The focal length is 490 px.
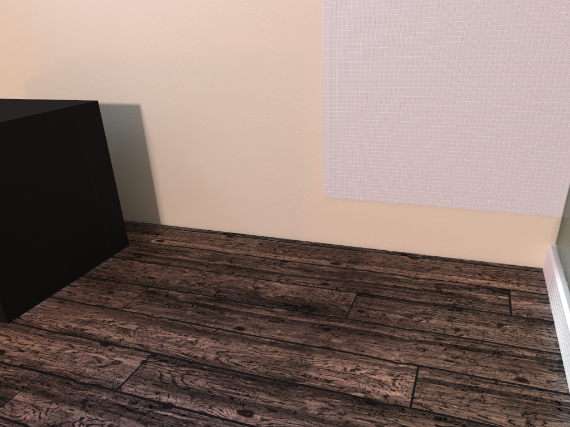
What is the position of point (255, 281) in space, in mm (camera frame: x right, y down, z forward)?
(-136, 219, 2255)

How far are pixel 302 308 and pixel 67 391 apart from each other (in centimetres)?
91

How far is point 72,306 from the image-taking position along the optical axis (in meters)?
2.11

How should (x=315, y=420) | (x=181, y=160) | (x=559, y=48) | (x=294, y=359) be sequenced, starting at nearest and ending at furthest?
(x=315, y=420)
(x=294, y=359)
(x=559, y=48)
(x=181, y=160)

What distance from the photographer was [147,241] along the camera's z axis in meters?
2.72

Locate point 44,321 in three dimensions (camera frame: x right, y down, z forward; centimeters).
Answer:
(-98, 36, 201)

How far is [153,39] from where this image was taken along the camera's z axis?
2440 millimetres

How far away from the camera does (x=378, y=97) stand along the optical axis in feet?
7.15

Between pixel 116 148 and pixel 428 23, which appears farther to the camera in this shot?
pixel 116 148

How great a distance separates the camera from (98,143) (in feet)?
7.72

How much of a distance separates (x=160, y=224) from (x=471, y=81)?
1.86m

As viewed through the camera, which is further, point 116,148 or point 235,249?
point 116,148

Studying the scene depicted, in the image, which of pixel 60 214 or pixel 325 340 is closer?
pixel 325 340

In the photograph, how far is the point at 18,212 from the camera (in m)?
1.97

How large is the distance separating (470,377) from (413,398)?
0.74ft

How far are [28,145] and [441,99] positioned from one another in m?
1.71

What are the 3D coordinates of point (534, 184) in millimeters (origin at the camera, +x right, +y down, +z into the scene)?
(1067, -209, 2109)

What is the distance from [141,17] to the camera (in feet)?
7.93

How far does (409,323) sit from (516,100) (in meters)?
1.00

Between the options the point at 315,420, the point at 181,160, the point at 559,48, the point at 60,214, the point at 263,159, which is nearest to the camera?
the point at 315,420

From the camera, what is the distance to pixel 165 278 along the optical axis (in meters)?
2.31

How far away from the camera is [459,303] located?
2016mm

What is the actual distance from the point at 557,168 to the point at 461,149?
1.28 ft
